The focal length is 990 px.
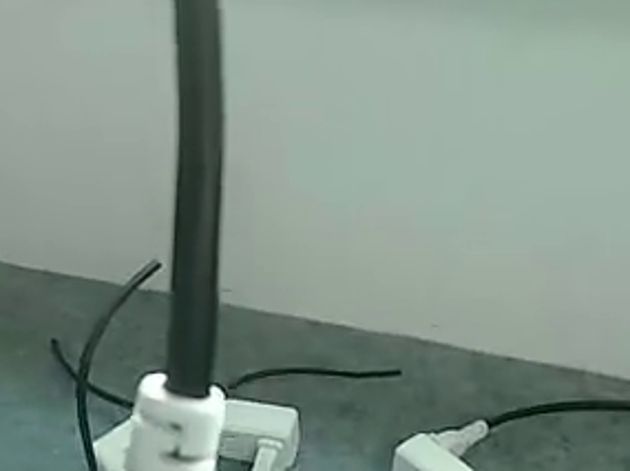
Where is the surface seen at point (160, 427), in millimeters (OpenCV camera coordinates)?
(-18, 23, 116)

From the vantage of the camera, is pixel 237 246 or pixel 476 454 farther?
pixel 237 246

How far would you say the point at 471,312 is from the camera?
60.0 cm

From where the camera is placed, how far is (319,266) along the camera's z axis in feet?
2.004

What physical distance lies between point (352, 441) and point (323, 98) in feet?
0.595

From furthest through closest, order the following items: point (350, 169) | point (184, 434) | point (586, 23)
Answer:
point (350, 169) → point (586, 23) → point (184, 434)

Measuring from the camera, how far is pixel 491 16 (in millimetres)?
489

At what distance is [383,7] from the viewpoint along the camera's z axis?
501 mm

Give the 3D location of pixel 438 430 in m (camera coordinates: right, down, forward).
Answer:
(0.065, 0.102, 0.527)

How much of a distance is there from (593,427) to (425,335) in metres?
0.121

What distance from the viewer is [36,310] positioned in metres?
0.584

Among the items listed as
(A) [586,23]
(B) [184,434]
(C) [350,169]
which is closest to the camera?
(B) [184,434]

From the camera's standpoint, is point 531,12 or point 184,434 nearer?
point 184,434

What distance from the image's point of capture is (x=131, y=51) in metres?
0.551

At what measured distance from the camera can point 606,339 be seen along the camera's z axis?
58.7 cm

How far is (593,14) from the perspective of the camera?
47.7 cm

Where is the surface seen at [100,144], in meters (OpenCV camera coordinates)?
(-0.129, -0.055, 0.596)

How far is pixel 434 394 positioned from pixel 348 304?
0.098 meters

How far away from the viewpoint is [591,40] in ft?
1.592

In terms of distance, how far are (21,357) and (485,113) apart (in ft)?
0.936

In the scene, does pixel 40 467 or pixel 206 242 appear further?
pixel 40 467

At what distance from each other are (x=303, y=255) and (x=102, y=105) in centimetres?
14.9

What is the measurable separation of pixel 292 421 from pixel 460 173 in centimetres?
16.1
